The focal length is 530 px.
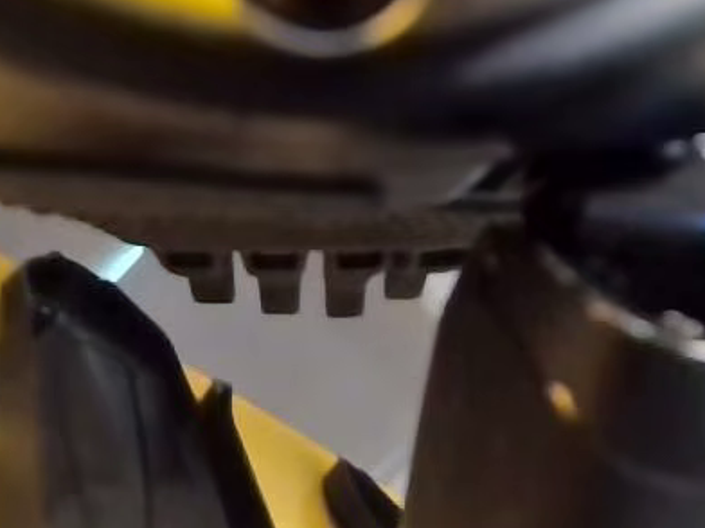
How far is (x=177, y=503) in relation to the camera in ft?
0.889

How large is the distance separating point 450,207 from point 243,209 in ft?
0.082

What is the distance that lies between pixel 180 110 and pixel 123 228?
0.031 meters

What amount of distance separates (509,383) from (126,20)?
0.158ft

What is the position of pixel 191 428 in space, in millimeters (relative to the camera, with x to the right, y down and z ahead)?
(-105, 107, 334)

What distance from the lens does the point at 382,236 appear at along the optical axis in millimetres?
77

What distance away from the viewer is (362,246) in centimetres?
8.2

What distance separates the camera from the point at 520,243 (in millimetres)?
56

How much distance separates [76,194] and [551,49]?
0.052m

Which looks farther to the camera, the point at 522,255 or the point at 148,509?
the point at 148,509

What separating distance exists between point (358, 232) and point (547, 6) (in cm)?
3.6

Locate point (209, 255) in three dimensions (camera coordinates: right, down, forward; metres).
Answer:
(-0.028, -0.002, 0.104)

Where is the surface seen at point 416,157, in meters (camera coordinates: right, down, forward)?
(0.006, -0.011, 0.056)

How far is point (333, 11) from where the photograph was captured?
0.050m

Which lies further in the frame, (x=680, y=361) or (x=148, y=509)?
(x=148, y=509)

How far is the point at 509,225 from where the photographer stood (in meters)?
0.062

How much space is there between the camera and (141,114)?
5.1cm

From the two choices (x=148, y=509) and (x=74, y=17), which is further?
(x=148, y=509)

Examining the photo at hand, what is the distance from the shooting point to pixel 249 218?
72 mm

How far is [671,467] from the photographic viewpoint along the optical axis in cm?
4.4
